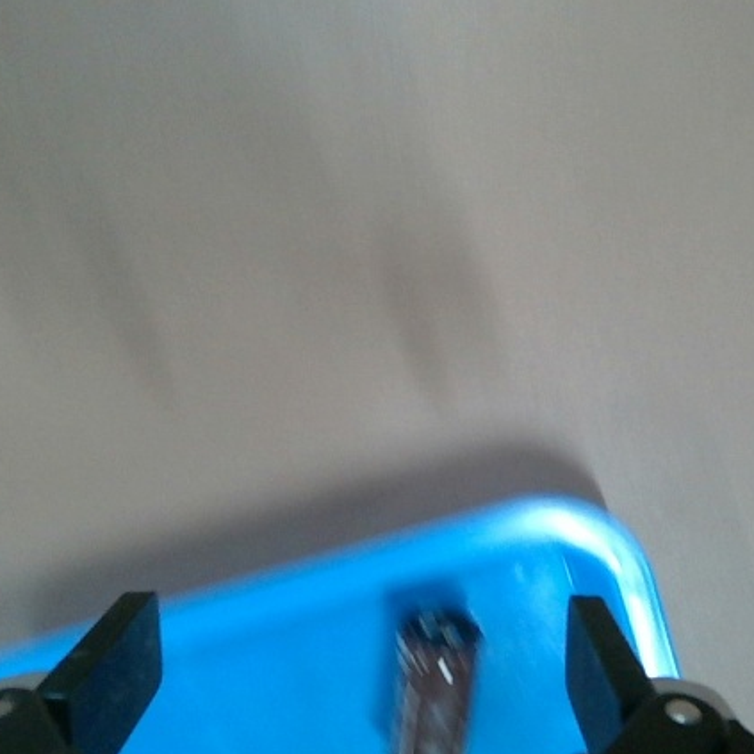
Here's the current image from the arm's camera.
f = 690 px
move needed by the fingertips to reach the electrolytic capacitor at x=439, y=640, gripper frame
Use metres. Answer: right: 0.021m, down: 0.036m, forward: 0.067m
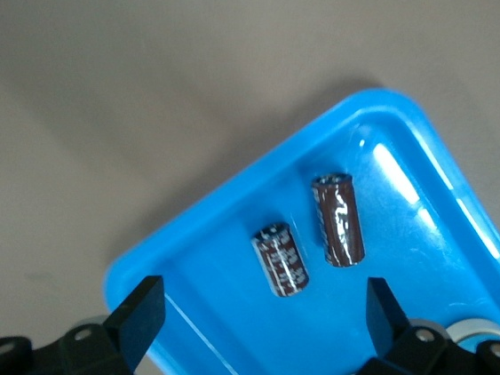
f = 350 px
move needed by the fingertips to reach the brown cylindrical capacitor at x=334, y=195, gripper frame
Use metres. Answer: right: 0.042m, up: 0.037m, forward: 0.068m
